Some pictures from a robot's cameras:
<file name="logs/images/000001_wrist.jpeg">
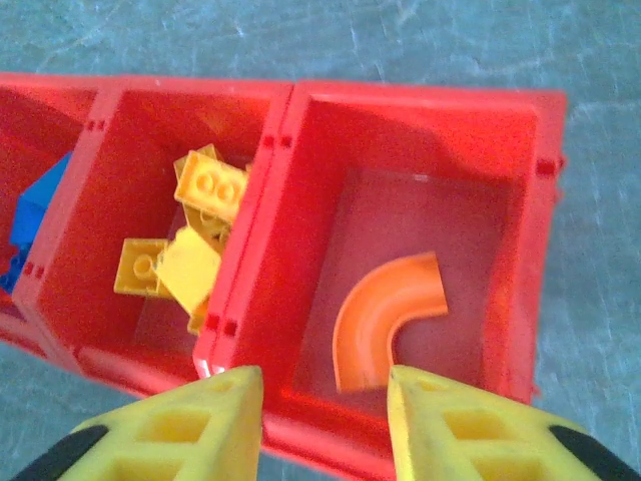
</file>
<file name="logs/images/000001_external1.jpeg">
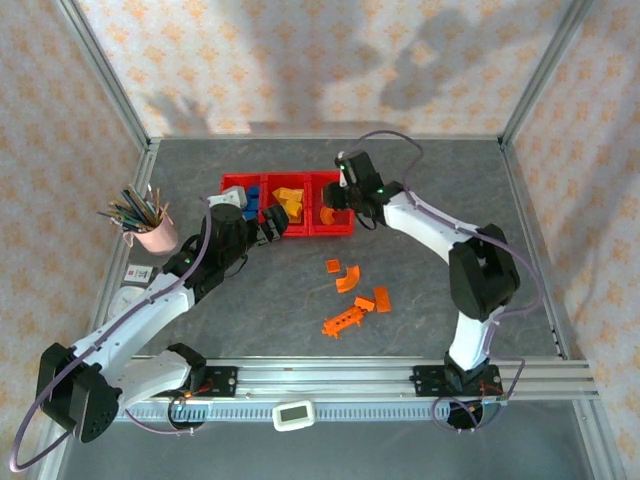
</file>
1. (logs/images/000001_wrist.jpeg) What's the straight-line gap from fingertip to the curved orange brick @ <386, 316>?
12.0 centimetres.
